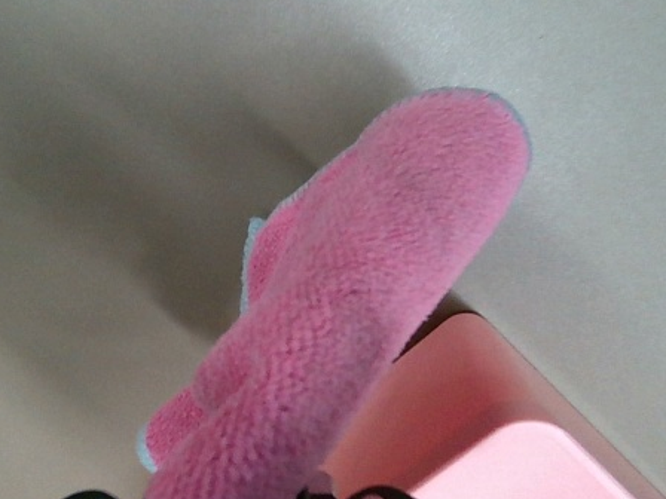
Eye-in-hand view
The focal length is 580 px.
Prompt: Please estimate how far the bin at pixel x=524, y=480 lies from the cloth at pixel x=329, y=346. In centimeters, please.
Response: 18.3 centimeters

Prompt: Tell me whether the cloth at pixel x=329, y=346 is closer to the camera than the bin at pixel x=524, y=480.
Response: yep

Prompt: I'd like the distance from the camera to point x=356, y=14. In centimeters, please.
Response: 22.5 centimeters

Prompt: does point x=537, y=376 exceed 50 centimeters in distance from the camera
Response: nope

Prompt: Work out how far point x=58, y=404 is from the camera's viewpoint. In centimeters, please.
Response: 29.0 centimeters

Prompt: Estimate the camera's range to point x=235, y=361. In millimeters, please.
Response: 134 millimeters

